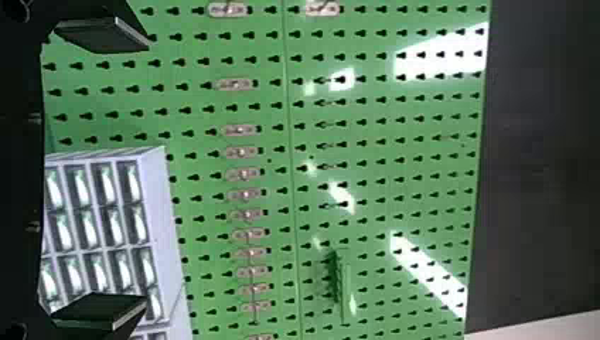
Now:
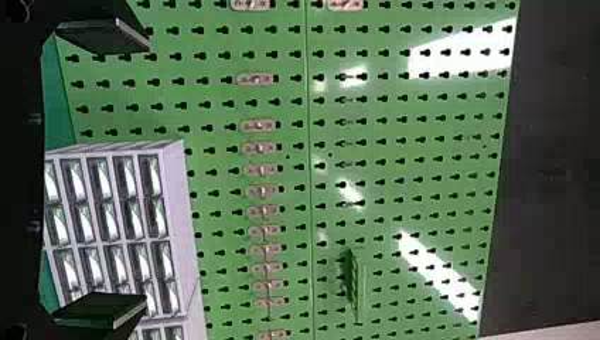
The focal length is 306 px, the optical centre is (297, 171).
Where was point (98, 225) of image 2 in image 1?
[77, 234]
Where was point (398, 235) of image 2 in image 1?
[381, 235]
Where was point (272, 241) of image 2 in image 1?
[256, 245]
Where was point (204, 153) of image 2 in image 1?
[186, 159]
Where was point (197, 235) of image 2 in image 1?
[181, 241]
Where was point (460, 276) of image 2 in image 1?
[444, 274]
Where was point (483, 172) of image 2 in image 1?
[462, 170]
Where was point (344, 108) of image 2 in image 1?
[324, 111]
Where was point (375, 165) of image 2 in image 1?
[357, 166]
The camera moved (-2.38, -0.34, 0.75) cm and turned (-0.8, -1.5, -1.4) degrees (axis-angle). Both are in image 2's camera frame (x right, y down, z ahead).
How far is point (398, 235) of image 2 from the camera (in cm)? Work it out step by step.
Match in image 1: (381, 235)
Lens distortion: small
Without the rotation = (381, 235) rotated by (0.8, 1.5, 1.4) degrees = (388, 233)
Parallax in x = 388 - 398 = -10 px
Pixels from centre = 388 - 297 = 91 px
Depth = (focal length · move right - pixels from centre · move ahead) / parallax = (306 · (-2.38) - 91 · 0.75) / (-10) = (-728.28 - 68.25) / (-10) = -796.53 / (-10) = 79.7 cm
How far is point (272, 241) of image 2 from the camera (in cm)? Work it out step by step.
Match in image 1: (256, 245)
Lens distortion: small
Without the rotation = (256, 245) rotated by (0.8, 1.5, 1.4) degrees = (263, 239)
Parallax in x = 263 - 272 = -9 px, too small to triangulate
Depth by eye ≈ 74.1 cm
